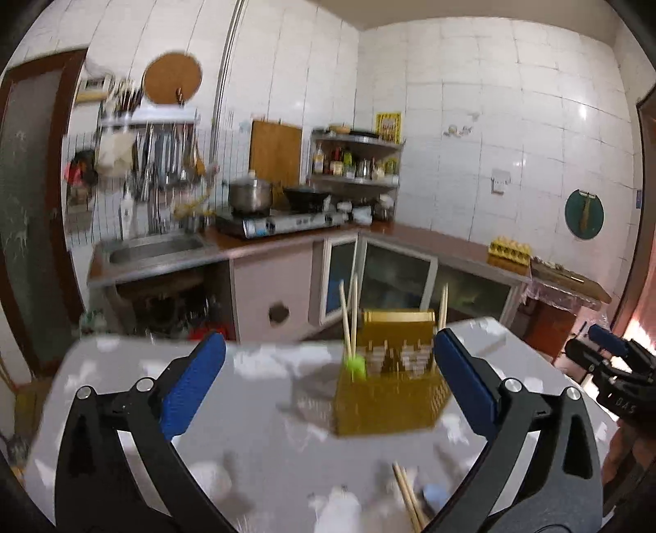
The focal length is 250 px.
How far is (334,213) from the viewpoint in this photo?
154.2 cm

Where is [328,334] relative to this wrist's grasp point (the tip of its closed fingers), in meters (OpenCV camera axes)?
(0.005, 0.459, 1.542)

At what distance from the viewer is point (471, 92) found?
136.6 cm

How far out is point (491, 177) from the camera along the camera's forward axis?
1.463m

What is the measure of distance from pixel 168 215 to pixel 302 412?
4.224 ft

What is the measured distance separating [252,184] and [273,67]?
100.6cm

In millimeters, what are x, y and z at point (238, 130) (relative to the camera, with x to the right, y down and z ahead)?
(-568, -833, 1386)

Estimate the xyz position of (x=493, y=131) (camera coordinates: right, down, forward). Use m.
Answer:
(1.184, -0.933, 1.357)

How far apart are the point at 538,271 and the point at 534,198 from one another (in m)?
0.581

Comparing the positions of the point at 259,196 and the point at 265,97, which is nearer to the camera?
the point at 259,196

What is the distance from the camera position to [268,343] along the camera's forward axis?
4.540 ft

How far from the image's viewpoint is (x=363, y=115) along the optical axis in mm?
2048

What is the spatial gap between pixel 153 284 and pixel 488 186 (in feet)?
6.738

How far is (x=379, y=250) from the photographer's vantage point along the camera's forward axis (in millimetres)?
1599

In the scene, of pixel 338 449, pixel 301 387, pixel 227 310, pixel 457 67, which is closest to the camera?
pixel 338 449

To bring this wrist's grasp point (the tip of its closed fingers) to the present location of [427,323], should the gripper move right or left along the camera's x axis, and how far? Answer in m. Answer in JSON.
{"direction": "right", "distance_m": 0.139}

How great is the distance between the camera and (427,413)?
28.7 centimetres

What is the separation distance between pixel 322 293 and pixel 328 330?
1.064 feet

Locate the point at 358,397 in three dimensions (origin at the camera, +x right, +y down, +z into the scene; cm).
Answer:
(3.5, 15.7, 26.1)

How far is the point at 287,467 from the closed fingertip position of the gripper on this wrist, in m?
0.253

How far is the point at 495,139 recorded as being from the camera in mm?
1365

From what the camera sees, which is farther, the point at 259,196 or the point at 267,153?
the point at 267,153

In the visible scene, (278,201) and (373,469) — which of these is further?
(278,201)

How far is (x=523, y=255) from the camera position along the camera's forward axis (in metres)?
1.196

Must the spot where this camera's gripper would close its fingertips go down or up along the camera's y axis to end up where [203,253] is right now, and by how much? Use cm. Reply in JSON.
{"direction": "up", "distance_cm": 6.6}

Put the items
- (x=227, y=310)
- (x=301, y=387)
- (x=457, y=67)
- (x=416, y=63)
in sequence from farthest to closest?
1. (x=416, y=63)
2. (x=457, y=67)
3. (x=227, y=310)
4. (x=301, y=387)

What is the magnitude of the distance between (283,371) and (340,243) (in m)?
1.192
